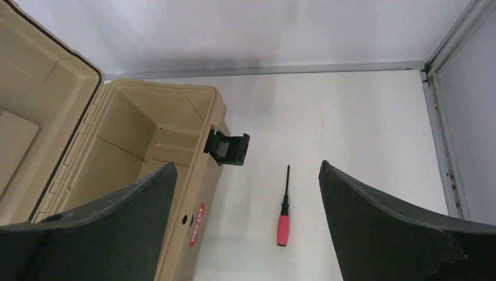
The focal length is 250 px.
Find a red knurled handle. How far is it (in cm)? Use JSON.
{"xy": [283, 225], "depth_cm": 47.8}
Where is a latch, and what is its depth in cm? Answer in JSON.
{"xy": [226, 148], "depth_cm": 43.4}
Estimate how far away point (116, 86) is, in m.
0.488
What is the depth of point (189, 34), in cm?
58.0
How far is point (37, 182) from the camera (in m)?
0.405
